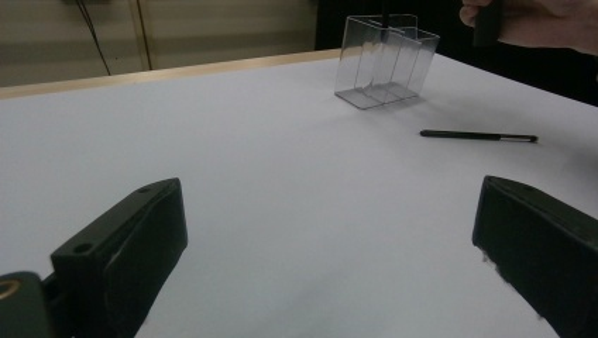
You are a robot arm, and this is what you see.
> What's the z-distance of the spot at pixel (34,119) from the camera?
Roughly 298 millimeters from the viewpoint.
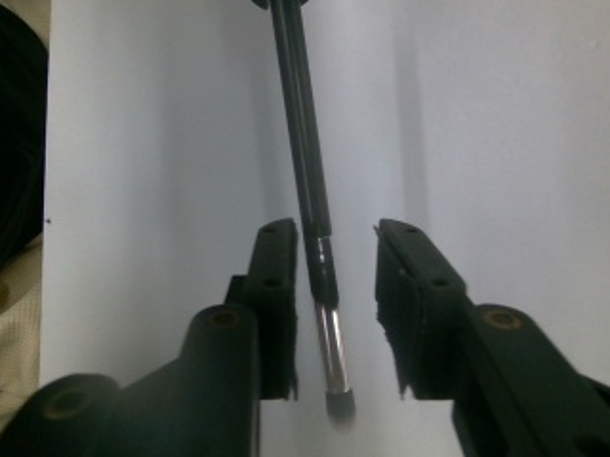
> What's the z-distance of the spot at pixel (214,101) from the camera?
Roughly 167 millimeters from the viewpoint.
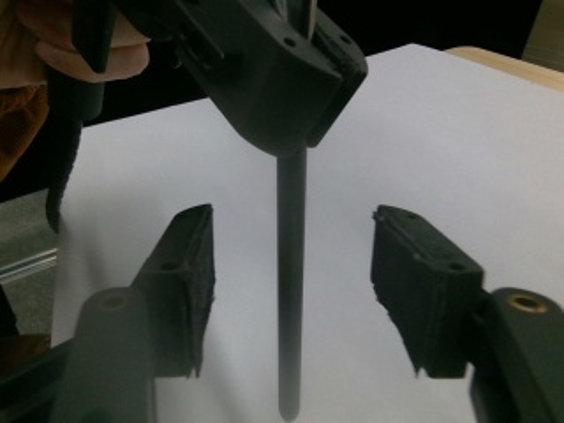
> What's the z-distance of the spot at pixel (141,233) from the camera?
Roughly 292 millimeters from the viewpoint.
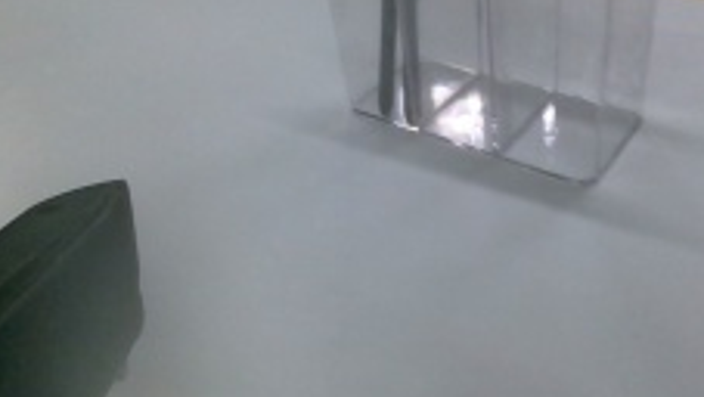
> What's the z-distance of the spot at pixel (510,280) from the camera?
Roughly 230 millimeters from the viewpoint.
